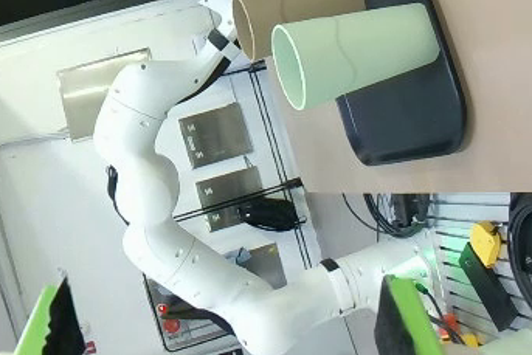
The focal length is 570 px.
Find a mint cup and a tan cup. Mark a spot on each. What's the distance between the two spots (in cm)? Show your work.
Mint cup: pixel (328, 58), depth ≈ 51.1 cm
Tan cup: pixel (259, 11), depth ≈ 65.4 cm
Gap in the image plane ≈ 9.0 cm
Depth gap = 65.4 - 51.1 = 14.3 cm
Distance = √(gap in the image plane² + depth gap²) = √(9.0² + 14.3²) = 16.9 cm
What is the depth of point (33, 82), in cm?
433.6
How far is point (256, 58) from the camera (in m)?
0.680
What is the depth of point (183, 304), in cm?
401.1
